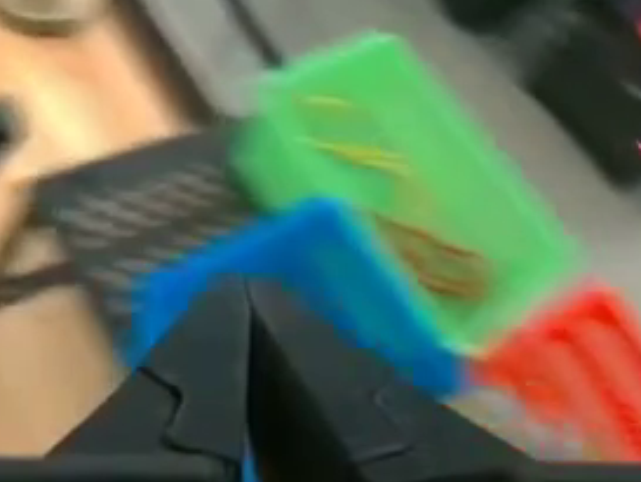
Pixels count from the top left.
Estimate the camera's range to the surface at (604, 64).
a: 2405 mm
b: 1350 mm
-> a
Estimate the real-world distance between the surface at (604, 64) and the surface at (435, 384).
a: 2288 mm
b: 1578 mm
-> a
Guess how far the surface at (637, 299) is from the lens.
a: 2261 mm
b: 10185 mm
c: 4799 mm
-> a
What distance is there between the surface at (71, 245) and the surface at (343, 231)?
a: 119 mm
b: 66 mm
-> a
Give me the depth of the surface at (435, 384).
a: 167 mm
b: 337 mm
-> b
